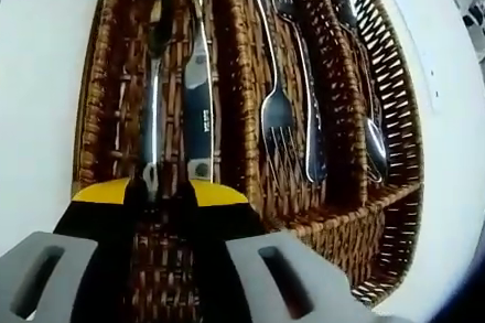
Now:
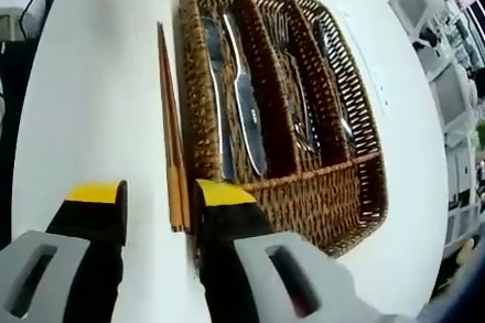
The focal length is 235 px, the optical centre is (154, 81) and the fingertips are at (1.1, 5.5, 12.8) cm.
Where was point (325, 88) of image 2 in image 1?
[343, 75]
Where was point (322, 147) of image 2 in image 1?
[331, 171]
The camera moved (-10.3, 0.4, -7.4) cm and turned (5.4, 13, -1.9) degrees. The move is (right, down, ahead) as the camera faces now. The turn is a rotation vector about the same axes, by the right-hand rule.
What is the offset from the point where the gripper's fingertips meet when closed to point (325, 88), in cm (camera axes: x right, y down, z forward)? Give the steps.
Match in image 1: (343, 75)
Lens distortion: too large to triangulate
Depth by eye: about 22.6 cm
Right of the camera: about 20.4 cm
Down from the camera: about 0.9 cm
Offset = (right, down, depth) - fingertips = (20.4, 0.9, 22.6) - (1.1, 5.5, 12.8) = (19.3, -4.6, 9.8) cm
Between the fingers? no
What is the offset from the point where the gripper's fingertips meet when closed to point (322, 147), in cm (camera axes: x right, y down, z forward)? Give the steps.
Match in image 1: (331, 171)
Lens distortion: too large to triangulate
Depth by eye: about 21.7 cm
Right of the camera: about 19.8 cm
Down from the camera: about 7.8 cm
Offset = (right, down, depth) - fingertips = (19.8, 7.8, 21.7) - (1.1, 5.5, 12.8) = (18.7, 2.3, 8.9) cm
Between the fingers? no
